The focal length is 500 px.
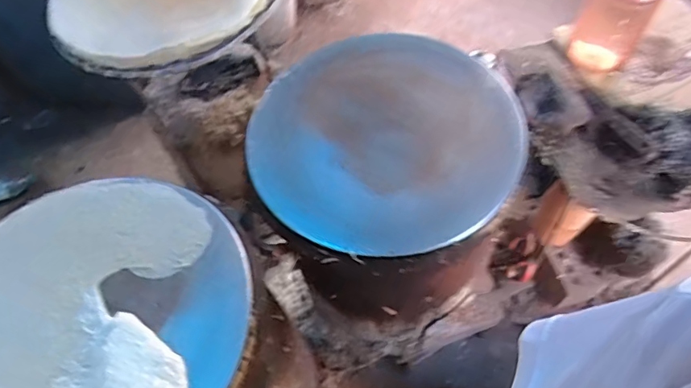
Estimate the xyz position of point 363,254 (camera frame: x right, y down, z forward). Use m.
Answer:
(0.023, 0.073, 0.595)

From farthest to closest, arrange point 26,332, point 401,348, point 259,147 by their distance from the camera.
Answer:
1. point 401,348
2. point 259,147
3. point 26,332

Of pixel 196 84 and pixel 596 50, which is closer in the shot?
pixel 596 50

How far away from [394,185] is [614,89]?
1.556 feet

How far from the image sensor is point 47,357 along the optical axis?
0.53 metres

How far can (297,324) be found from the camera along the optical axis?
127.8cm

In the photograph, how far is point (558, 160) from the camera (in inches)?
30.07

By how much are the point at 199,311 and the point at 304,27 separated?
177.9cm

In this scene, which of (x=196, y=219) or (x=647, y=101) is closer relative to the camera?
(x=196, y=219)

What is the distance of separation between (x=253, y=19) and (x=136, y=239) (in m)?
0.45

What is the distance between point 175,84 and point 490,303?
0.83 m

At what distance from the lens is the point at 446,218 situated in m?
0.63

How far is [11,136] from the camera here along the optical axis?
191.8cm

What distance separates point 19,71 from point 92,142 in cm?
37.1

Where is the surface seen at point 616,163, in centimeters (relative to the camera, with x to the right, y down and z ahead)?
(42.3, -4.7, 74.2)

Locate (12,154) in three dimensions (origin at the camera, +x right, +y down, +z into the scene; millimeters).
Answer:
(-1184, -143, 1865)

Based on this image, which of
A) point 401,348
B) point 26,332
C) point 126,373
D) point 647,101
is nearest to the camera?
point 126,373

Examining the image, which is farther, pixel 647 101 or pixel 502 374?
pixel 502 374

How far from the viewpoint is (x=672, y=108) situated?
29.96 inches

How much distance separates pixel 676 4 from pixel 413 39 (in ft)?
1.83

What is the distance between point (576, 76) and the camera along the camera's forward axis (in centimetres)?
85.1

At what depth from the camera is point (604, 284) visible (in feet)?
3.35

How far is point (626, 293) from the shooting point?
1.10 m
